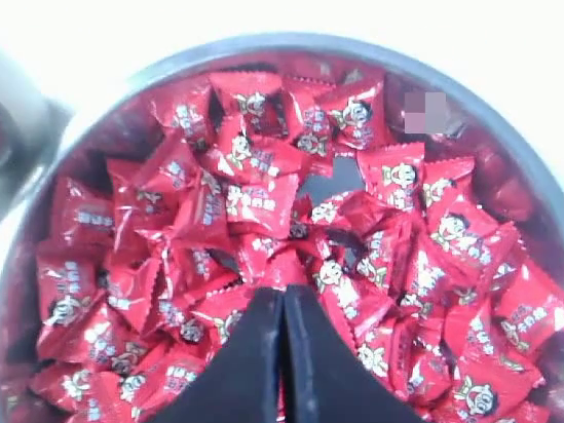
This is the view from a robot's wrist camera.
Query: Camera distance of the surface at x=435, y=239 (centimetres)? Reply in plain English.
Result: Measured from the camera, the surface at x=435, y=239 is 20.9 cm away.
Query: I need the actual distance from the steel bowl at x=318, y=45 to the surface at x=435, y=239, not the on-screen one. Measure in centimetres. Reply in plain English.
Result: Going straight from the steel bowl at x=318, y=45 to the surface at x=435, y=239 covers 9.3 cm.
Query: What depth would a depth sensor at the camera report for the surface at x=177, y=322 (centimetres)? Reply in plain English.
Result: From the lens, the surface at x=177, y=322 is about 20.8 cm away.
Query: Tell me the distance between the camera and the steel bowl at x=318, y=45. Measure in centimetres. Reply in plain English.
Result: In camera coordinates, the steel bowl at x=318, y=45 has a depth of 20.5 cm.
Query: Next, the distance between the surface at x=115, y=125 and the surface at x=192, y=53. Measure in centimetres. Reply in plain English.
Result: The direct distance between the surface at x=115, y=125 and the surface at x=192, y=53 works out to 4.3 cm.
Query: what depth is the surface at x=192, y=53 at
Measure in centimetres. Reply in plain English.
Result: From the viewpoint of this photo, the surface at x=192, y=53 is 20.5 cm away.
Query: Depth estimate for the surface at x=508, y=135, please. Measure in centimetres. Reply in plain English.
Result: The surface at x=508, y=135 has a depth from the camera of 19.9 cm.
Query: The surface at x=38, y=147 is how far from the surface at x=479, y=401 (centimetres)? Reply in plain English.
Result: A straight line from the surface at x=479, y=401 to the surface at x=38, y=147 would be 20.5 cm long.
